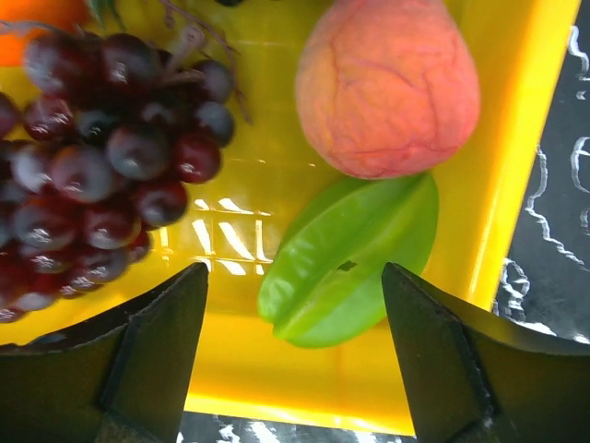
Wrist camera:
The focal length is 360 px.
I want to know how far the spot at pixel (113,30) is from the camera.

Roughly 13.1 centimeters

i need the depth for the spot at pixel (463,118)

Roughly 11.4 centimeters

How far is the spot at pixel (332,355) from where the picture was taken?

Roughly 18.5 centimeters

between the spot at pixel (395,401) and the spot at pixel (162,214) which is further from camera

The spot at pixel (395,401)

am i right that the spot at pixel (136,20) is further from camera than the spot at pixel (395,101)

Yes

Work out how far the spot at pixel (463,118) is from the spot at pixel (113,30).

Roughly 12.7 centimeters

